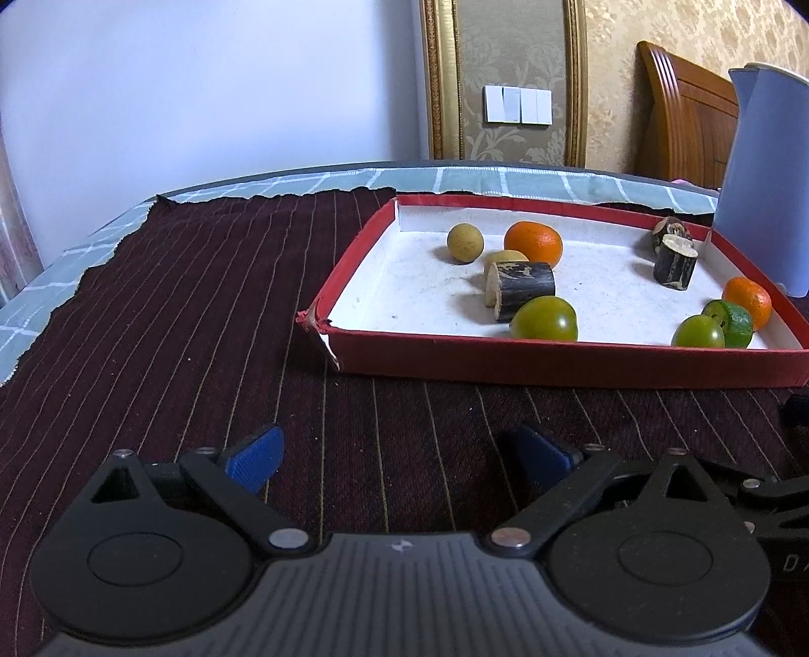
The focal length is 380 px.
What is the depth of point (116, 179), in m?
0.76
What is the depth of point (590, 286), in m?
0.25
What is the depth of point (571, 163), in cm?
82.9
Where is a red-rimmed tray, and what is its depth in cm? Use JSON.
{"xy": [394, 309], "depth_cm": 23.5}
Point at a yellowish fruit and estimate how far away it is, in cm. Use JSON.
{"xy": [464, 240], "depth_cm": 26.7}
